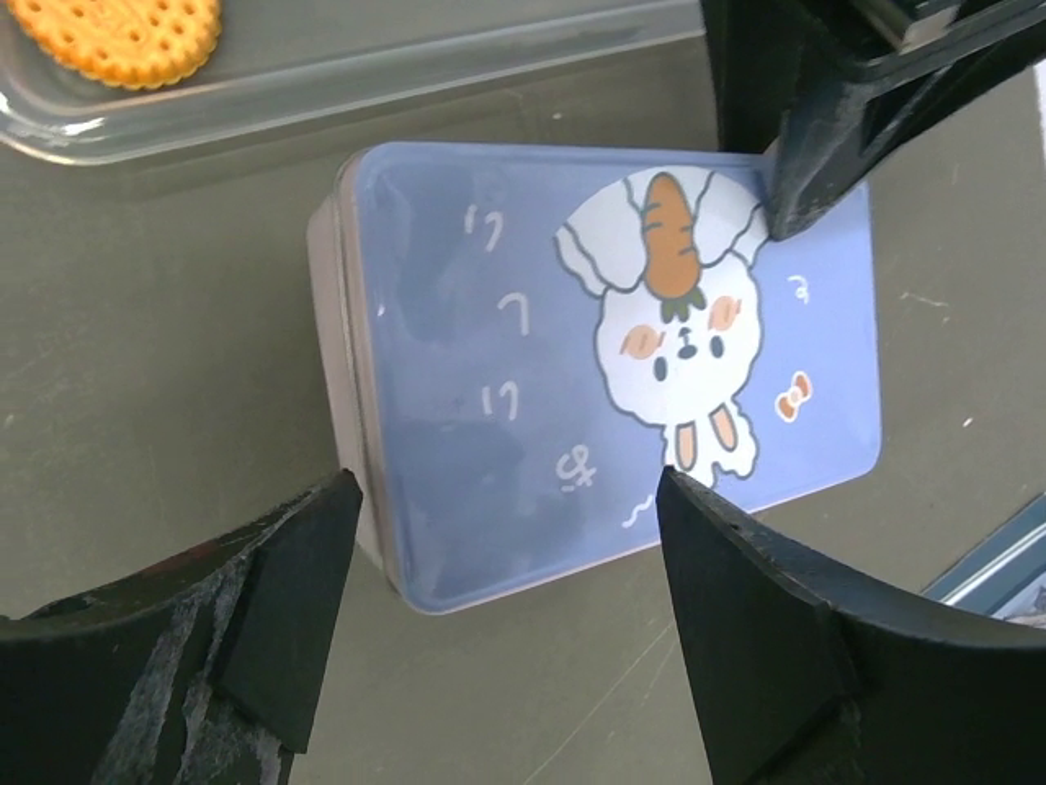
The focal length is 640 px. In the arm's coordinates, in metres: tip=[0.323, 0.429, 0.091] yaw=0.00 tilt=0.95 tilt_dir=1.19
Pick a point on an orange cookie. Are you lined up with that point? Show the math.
Orange cookie: pixel (136, 44)
Spot straight below the gripper: (475, 475)
Offset right in the picture ≈ -0.077 m
Offset up in the picture ≈ 0.108 m
Picture right, in the arm's axes = (cos(yaw), sin(yaw)) = (cos(0.00), sin(0.00)) = (1.000, 0.000)
Picture up, in the arm's axes = (-sin(yaw), cos(yaw)) = (0.000, 1.000)
Move = offset right × picture right + offset up × picture up = -0.077 × (1.000, 0.000) + 0.108 × (0.000, 1.000) = (-0.077, 0.108) m
Target = tip + move = (0.323, 0.429) + (-0.077, 0.108) = (0.246, 0.537) m
Distance to move = √((-0.077)² + 0.108²) = 0.133 m
Lined up (within 0.02 m)? 0.133 ≥ 0.02, so no
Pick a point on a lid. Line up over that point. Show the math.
Lid: pixel (582, 319)
Spot straight below the gripper: (475, 475)
Offset right in the picture ≈ 0.032 m
Offset up in the picture ≈ 0.042 m
Picture right, in the arm's axes = (cos(yaw), sin(yaw)) = (cos(0.00), sin(0.00)) = (1.000, 0.000)
Picture up, in the arm's axes = (-sin(yaw), cos(yaw)) = (0.000, 1.000)
Move = offset right × picture right + offset up × picture up = 0.032 × (1.000, 0.000) + 0.042 × (0.000, 1.000) = (0.032, 0.042) m
Target = tip + move = (0.323, 0.429) + (0.032, 0.042) = (0.355, 0.471) m
Distance to move = √(0.032² + 0.042²) = 0.053 m
Lined up before the move (within 0.02 m)? 0.053 ≥ 0.02, so no
